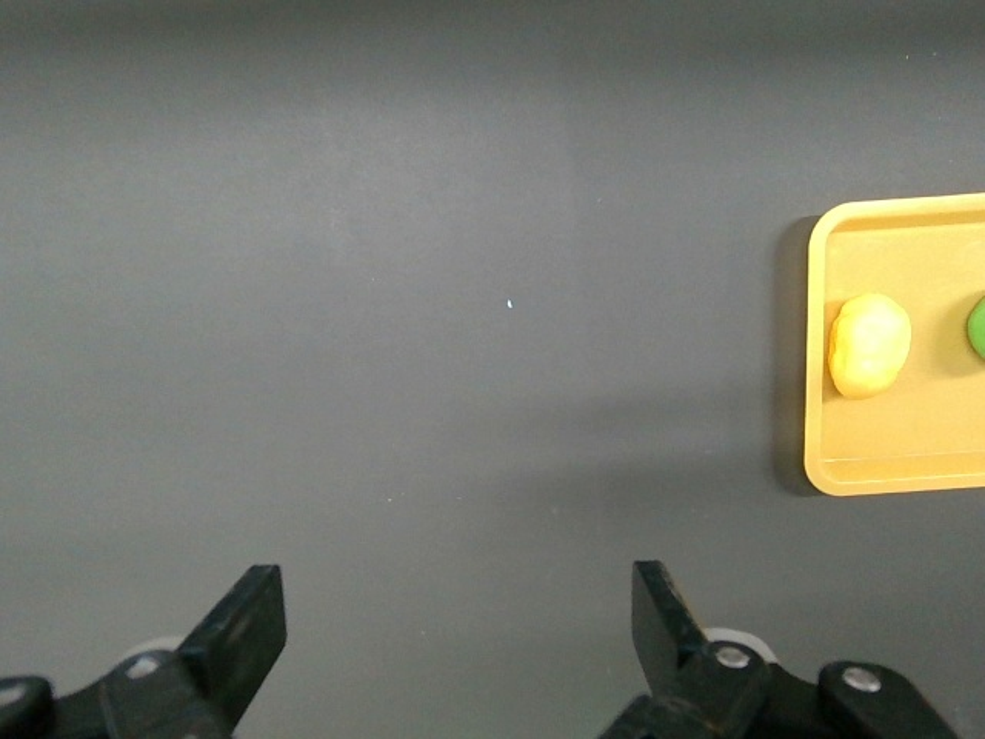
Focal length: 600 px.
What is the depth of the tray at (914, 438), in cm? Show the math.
Actual span ≈ 25.8 cm
Edge pixels: (894, 200), (894, 491)
Apparent span = 491 - 200 = 291 px
Depth = focal length × actual span / apparent span = 600 × 25.8 / 291 = 53.2 cm
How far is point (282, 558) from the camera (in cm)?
57.5
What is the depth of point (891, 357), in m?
0.490
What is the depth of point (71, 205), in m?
0.524
